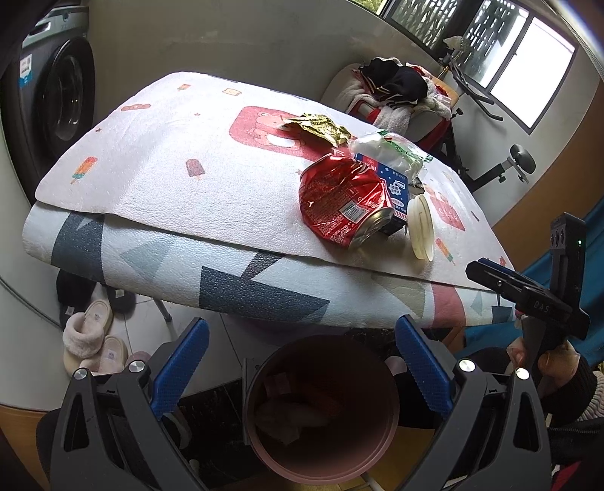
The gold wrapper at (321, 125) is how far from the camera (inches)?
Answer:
It's about 15.4 in away.
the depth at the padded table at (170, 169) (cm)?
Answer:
The padded table at (170, 169) sits about 23.3 cm away.
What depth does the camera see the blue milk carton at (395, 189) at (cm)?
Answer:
Somewhere near 27.3 cm.
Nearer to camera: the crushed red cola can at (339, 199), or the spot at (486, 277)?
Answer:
Going with the spot at (486, 277).
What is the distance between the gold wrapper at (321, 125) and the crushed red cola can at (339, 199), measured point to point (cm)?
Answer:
Close to 22.8 cm.
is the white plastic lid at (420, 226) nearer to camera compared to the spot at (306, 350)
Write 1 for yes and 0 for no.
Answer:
1
